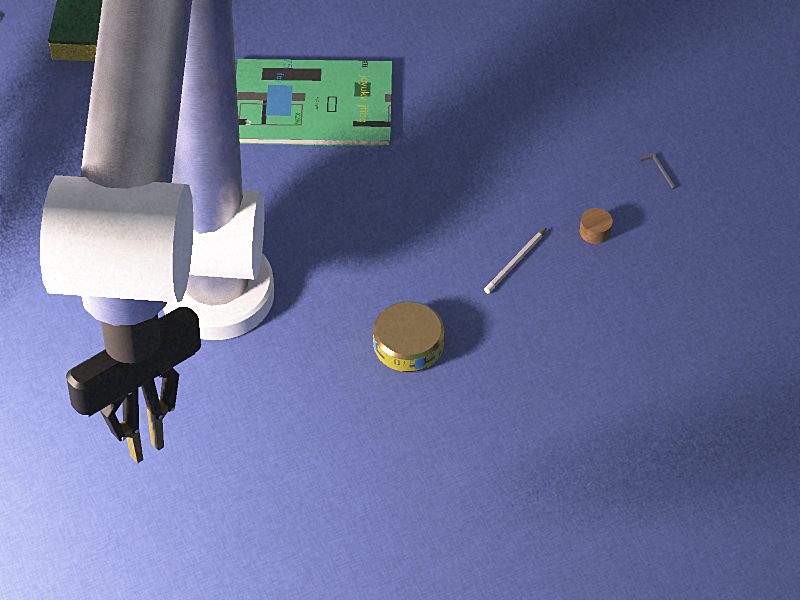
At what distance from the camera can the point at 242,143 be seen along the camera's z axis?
7.920 feet

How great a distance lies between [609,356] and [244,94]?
616mm

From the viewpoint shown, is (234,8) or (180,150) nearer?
(180,150)

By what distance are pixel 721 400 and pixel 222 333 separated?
23.56 inches

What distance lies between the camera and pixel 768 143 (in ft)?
7.937

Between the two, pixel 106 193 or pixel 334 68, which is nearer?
pixel 106 193

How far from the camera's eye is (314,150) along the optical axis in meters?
2.409

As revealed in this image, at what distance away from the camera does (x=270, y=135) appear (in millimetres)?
2409

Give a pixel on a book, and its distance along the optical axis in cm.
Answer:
[314,102], 244.4 cm

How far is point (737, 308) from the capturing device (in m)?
2.262

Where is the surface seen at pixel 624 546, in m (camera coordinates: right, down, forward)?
(0.251, 0.276, 2.067)

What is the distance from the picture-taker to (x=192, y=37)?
6.303ft

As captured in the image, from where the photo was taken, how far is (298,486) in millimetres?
2111

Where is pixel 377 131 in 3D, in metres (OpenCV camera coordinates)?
(-0.029, -0.220, 2.414)

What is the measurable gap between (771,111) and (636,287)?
1.161ft

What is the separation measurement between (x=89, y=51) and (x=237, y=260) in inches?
20.24

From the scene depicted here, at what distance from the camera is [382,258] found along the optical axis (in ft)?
7.561

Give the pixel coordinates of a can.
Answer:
[408, 336]

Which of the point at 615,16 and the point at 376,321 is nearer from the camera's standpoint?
the point at 376,321
